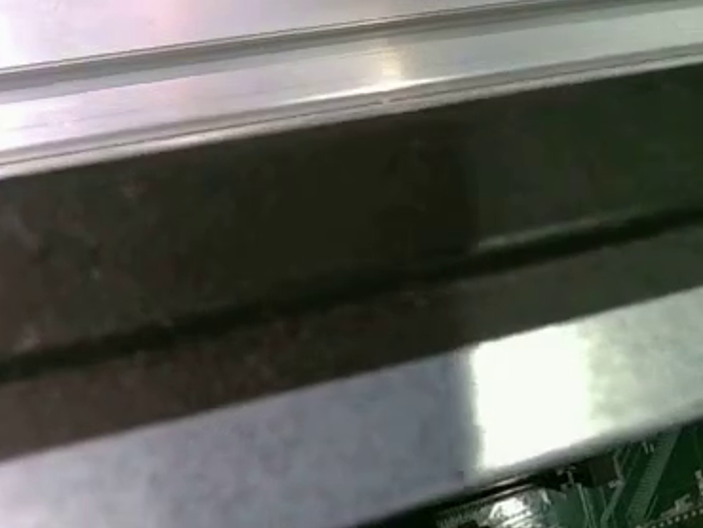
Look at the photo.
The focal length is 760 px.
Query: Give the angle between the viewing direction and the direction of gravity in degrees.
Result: roughly 14 degrees
